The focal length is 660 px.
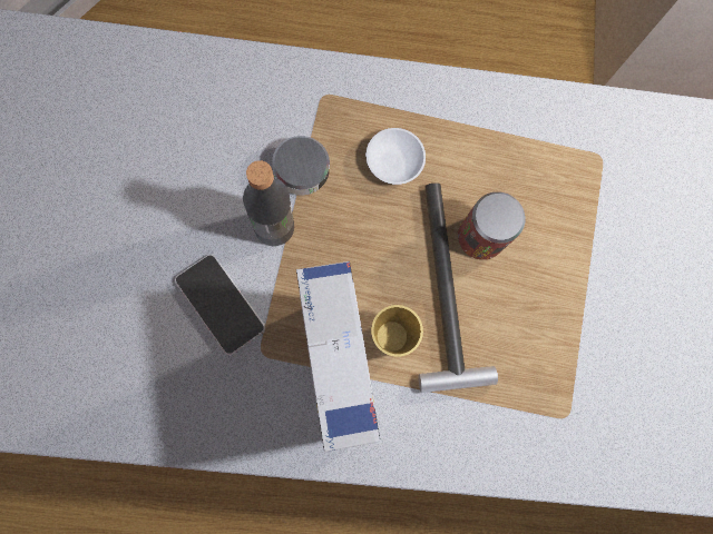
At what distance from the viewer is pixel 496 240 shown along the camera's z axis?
2.924 ft

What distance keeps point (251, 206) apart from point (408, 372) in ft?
1.088

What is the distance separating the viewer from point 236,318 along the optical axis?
0.953 metres

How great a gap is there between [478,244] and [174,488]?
1053 millimetres

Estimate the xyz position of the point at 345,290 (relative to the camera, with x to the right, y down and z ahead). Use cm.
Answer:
(-1.1, 2.6, 70.4)

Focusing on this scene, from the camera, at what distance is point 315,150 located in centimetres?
98.5

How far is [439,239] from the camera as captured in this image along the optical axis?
0.974 metres

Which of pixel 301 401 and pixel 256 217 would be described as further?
pixel 301 401

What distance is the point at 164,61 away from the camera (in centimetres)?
104.3

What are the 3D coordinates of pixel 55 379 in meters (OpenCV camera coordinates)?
(-0.419, 0.157, 0.933)

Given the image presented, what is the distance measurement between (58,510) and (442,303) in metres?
1.141

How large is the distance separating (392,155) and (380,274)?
18.9cm

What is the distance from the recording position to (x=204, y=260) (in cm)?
96.9

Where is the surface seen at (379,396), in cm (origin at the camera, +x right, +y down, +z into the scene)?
(3.3, 18.7, 94.8)

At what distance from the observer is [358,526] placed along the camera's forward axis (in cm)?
158.2

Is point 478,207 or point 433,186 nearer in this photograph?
point 478,207

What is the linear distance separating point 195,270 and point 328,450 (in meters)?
0.403

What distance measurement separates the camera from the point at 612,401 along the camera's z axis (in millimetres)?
961

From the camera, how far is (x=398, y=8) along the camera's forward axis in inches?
74.16

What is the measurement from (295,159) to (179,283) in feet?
0.809

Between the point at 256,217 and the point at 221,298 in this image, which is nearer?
the point at 256,217
